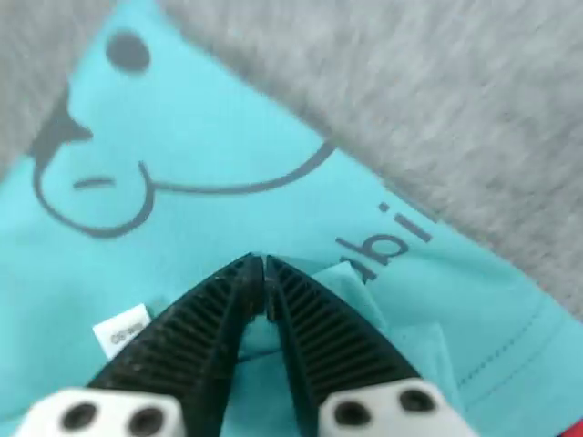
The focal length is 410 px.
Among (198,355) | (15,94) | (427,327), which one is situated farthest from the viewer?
(427,327)

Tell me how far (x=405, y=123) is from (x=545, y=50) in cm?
4.8

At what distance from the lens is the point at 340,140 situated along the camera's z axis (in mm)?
126

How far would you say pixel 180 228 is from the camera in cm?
12.7

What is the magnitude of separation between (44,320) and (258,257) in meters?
0.069

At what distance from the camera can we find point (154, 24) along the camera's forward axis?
0.374 feet

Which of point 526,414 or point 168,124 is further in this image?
point 526,414

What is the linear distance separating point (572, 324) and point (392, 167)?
0.085 m

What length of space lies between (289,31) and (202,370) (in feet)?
0.305

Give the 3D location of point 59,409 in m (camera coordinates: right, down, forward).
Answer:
(-0.039, 0.034, 0.072)

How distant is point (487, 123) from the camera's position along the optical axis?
0.130m

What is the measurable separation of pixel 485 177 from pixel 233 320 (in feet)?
0.297

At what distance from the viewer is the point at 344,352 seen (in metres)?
0.091

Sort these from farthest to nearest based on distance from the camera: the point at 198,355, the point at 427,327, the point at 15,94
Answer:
the point at 427,327 → the point at 15,94 → the point at 198,355

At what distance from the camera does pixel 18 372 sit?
13.1cm

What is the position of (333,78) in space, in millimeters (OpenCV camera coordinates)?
(14, -40, 123)

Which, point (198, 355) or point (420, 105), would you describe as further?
point (420, 105)

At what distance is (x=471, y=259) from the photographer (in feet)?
0.439

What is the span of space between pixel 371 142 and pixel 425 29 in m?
0.036

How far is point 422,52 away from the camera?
0.406 ft

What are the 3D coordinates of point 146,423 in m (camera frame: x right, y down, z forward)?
(-0.025, 0.037, 0.074)

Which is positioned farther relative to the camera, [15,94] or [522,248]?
[522,248]

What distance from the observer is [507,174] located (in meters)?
0.133
